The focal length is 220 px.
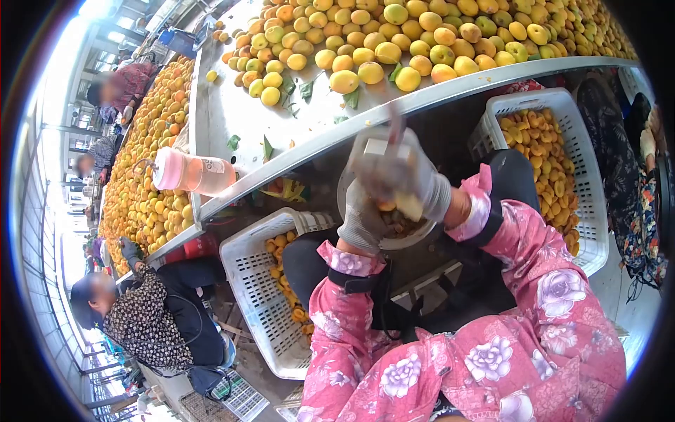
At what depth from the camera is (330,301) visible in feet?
0.94

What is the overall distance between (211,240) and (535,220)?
47.57 inches

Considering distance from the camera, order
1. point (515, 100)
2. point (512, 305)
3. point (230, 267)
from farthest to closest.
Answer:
point (230, 267)
point (515, 100)
point (512, 305)

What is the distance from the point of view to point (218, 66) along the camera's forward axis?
50.3 centimetres

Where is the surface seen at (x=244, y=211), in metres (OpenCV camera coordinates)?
(-0.410, 0.016, 0.813)

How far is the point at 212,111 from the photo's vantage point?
48.5 cm

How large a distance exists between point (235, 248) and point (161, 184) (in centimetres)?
45.7

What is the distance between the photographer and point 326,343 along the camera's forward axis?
270 mm

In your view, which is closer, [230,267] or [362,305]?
[362,305]

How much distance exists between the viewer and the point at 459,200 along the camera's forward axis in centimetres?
20.6

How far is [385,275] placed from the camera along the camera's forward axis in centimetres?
31.3

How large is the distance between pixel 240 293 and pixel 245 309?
0.06 metres

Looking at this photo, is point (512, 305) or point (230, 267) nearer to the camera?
point (512, 305)

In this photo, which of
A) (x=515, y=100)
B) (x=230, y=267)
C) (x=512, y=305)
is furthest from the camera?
(x=230, y=267)

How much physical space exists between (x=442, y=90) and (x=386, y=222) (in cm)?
20.1

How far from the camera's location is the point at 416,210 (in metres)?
0.20

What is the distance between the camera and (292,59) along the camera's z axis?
13.84 inches

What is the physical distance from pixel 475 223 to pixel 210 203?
1.462 ft

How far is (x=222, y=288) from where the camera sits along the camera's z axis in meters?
1.01

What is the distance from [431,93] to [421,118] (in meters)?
0.56

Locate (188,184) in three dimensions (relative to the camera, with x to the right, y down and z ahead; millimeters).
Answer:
(-315, -46, 349)

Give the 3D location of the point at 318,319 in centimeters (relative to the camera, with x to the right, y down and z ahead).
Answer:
(-3.9, 16.7, 29.0)
